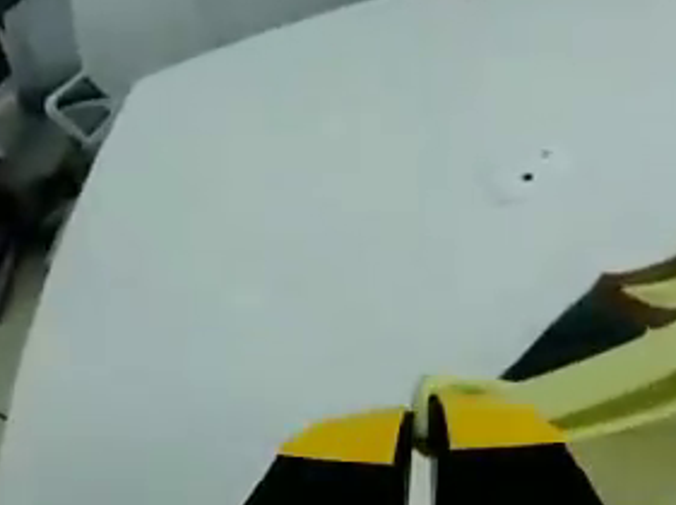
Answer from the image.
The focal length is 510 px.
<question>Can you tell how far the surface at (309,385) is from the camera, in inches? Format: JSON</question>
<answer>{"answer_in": 13.1}</answer>
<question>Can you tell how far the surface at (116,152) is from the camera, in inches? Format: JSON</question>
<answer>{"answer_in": 26.9}</answer>
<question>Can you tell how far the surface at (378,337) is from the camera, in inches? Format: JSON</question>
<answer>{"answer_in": 13.6}</answer>
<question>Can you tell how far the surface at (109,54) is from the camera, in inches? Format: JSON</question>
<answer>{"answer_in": 88.7}</answer>
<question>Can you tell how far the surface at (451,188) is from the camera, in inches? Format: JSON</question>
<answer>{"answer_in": 16.9}</answer>
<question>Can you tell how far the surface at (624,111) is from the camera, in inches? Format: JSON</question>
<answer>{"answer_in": 17.0}</answer>
